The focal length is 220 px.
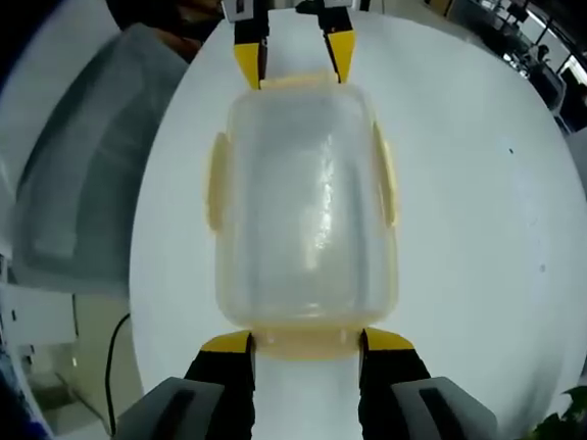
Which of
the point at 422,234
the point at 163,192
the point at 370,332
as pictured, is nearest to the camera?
the point at 370,332

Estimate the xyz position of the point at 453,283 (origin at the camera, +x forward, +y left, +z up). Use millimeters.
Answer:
(176, -169, -66)

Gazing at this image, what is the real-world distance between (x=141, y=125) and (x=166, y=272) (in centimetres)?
29.1

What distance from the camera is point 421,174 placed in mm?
212

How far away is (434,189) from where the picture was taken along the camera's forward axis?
0.677 feet

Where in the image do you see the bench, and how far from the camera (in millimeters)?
(485, 234), 186 millimeters

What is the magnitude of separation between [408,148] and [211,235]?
24.3 cm

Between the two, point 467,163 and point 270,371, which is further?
point 467,163

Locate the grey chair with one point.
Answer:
(78,160)

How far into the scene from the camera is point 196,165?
0.775ft

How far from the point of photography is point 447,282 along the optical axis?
0.178 metres

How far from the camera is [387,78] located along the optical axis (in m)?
0.261

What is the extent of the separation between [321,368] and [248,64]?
0.892ft

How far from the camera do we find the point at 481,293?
0.168m

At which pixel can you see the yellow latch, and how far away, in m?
(306, 341), 0.110 m

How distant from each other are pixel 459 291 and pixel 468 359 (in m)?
0.091

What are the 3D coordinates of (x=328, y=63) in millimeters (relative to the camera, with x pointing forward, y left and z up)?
(275, -51, 248)

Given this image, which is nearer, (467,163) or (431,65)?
(467,163)

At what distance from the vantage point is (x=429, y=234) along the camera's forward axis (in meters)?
0.194

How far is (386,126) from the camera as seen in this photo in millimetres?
233
